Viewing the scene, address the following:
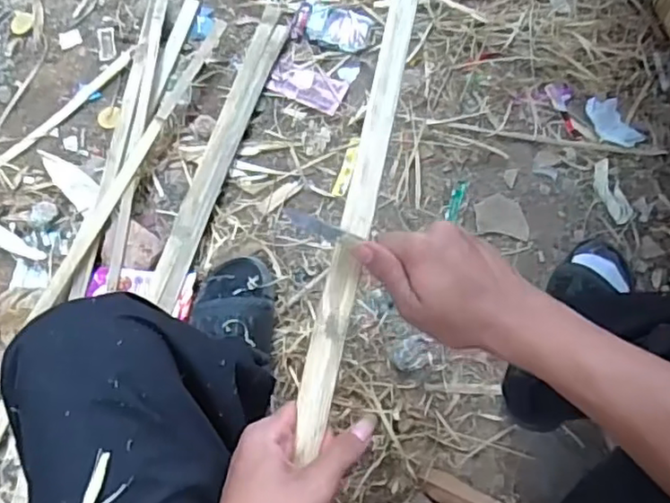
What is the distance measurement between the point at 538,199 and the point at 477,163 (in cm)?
9.9

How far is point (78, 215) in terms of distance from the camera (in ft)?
2.925

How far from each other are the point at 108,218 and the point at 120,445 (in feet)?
1.887

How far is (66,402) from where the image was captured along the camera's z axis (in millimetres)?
355

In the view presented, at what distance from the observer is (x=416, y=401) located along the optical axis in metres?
0.821

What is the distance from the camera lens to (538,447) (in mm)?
778

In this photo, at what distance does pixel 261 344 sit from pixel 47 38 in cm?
59.7

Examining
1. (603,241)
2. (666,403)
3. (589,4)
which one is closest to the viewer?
(666,403)

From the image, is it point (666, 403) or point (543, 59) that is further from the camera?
point (543, 59)

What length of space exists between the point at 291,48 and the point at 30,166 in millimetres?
425

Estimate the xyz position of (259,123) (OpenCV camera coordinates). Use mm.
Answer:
(-112, -189, 926)

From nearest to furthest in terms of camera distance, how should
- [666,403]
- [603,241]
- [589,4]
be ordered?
[666,403] → [603,241] → [589,4]

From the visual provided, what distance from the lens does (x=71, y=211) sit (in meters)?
0.896

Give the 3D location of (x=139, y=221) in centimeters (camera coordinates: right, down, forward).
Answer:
(-28.1, -4.3, 89.2)

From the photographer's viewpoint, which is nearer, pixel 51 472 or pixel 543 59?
pixel 51 472

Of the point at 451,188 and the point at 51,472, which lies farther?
the point at 451,188

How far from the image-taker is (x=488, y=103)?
917mm

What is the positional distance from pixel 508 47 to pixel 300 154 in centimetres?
34.8

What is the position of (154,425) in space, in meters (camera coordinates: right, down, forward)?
(-0.105, 0.101, 0.360)

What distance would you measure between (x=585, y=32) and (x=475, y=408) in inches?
21.77

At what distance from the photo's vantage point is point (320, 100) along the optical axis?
3.049 ft

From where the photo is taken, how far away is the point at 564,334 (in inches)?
15.20

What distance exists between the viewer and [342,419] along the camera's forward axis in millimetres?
810
